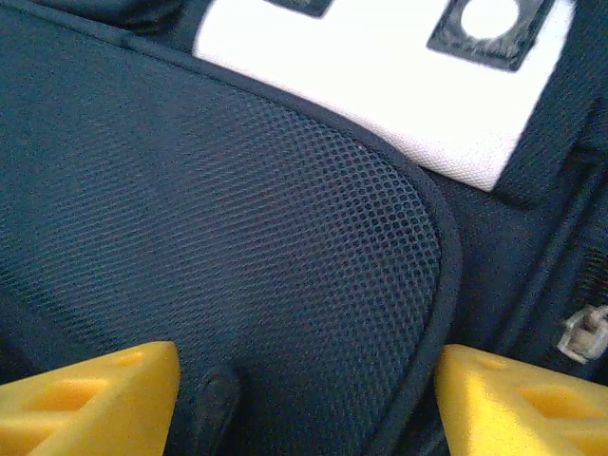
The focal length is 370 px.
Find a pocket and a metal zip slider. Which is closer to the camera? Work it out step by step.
Pocket: at (188, 204), depth ≈ 11.8 cm
Metal zip slider: at (583, 342), depth ≈ 9.0 cm
Compare the depths: 9.0 < 11.8
Answer: metal zip slider
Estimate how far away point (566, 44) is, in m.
0.09
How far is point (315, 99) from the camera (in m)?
0.11
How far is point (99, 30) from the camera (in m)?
0.14
